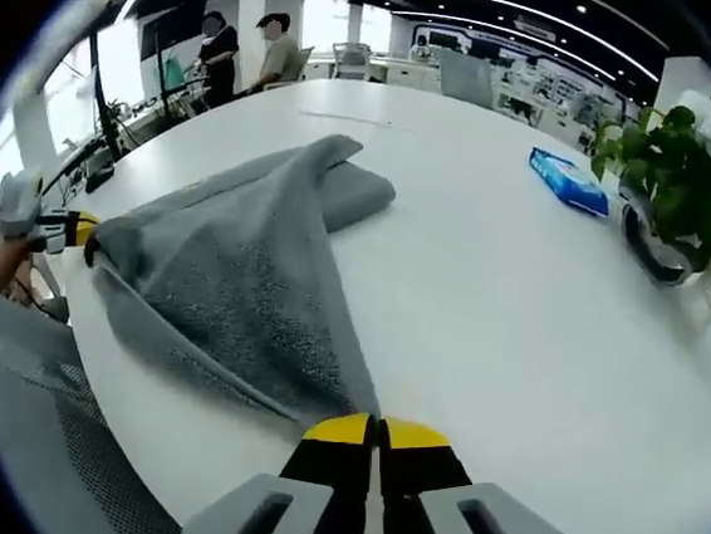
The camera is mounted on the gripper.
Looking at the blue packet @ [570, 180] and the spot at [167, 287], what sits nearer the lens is the spot at [167, 287].
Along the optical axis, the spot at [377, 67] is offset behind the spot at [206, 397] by 2131 millimeters.
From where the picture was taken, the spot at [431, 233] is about 235 millimeters away.
